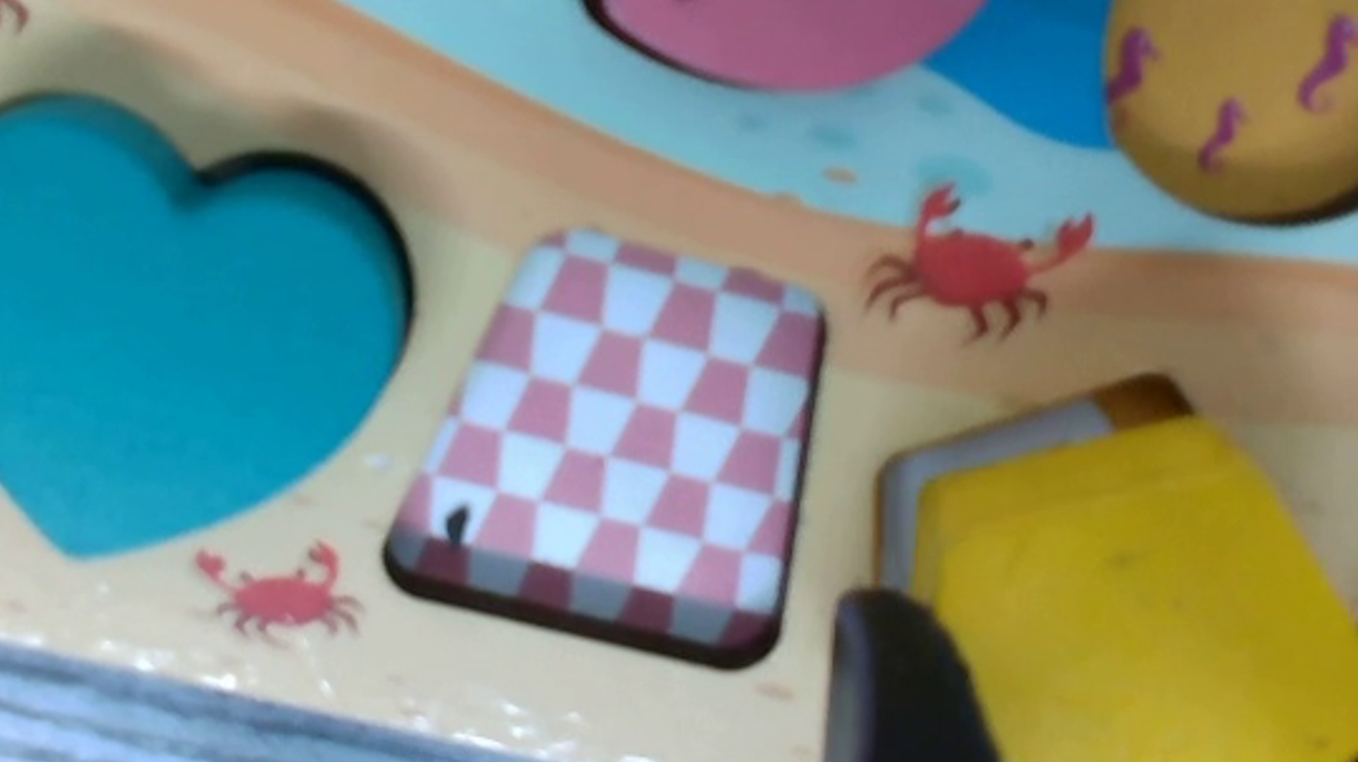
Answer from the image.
- If sunlight bounced off a mirror at the checkered square hollow and landed on the teal heart, which way in the frame would the reflected light travel, right or left?
1: right 2: left
- 2: left
- If this photo were flipped top-to-bottom, on which side of centre would the teal heart be: left or right?
1: left 2: right
- 1: left
